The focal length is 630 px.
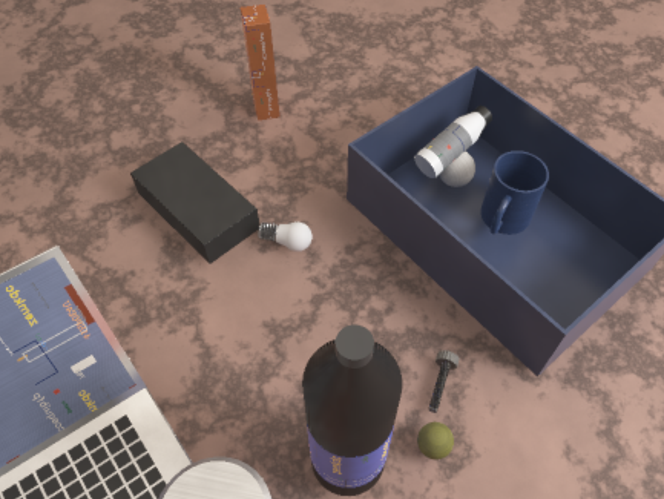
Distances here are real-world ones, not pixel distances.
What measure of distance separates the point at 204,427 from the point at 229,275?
0.216 m

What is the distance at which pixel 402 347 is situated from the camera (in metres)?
0.818

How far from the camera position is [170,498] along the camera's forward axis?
39.4 centimetres

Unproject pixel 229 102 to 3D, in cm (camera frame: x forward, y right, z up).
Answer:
(108.0, -17.4, 25.1)

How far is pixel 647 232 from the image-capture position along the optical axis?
85.1 cm

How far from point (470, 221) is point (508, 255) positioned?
7.8cm

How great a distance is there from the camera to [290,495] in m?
0.716

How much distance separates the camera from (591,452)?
73.8 cm

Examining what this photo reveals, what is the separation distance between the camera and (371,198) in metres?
0.892

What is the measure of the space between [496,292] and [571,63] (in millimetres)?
596

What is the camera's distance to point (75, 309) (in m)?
0.718

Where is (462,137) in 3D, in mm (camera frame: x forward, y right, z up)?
(898, 189, 162)

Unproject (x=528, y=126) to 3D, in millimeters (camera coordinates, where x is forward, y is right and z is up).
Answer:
(928, 296, 184)

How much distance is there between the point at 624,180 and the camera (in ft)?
2.740

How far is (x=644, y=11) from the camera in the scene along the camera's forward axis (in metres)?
1.228
